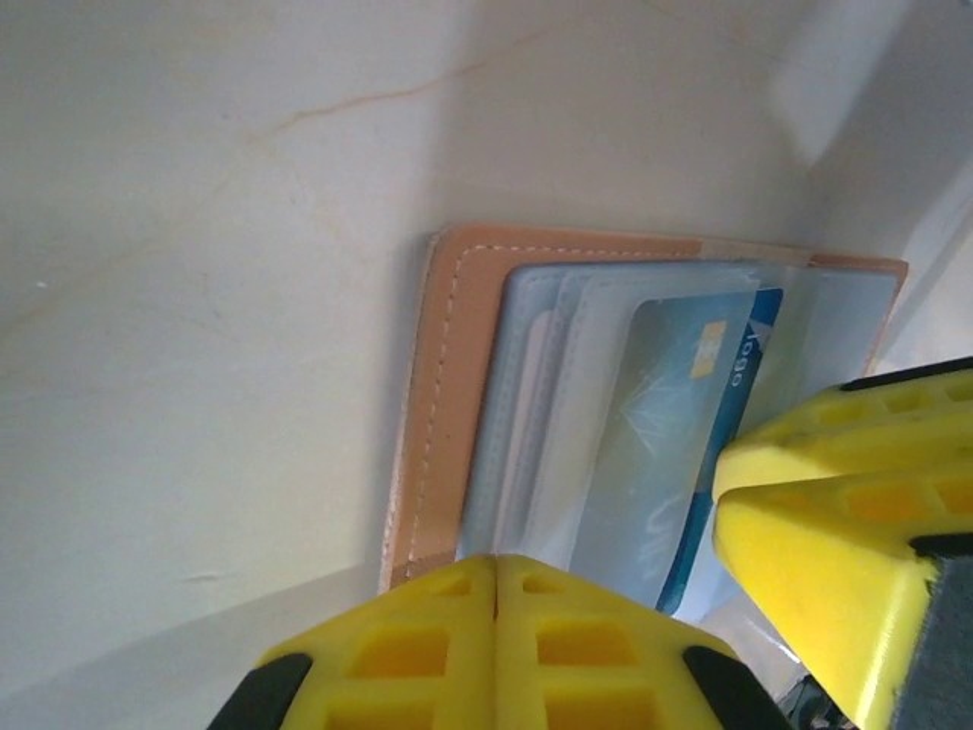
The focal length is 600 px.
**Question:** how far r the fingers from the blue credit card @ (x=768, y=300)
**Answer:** Roughly 85 mm.

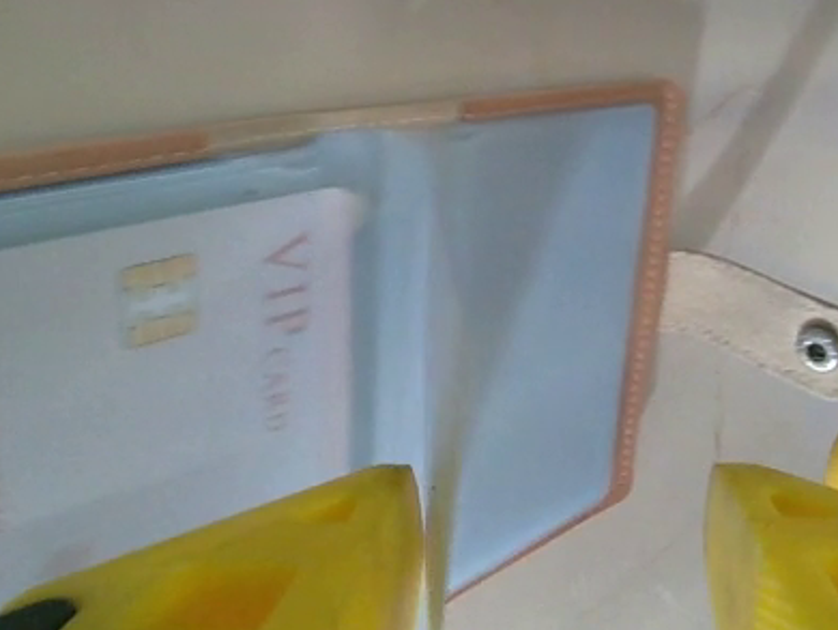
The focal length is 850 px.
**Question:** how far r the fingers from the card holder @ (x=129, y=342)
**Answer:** Roughly 59 mm.

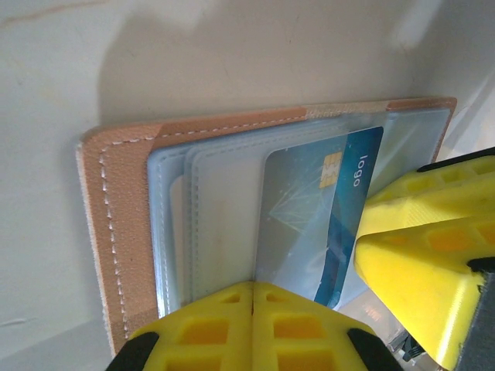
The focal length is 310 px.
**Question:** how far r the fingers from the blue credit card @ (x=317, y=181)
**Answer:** Roughly 41 mm.

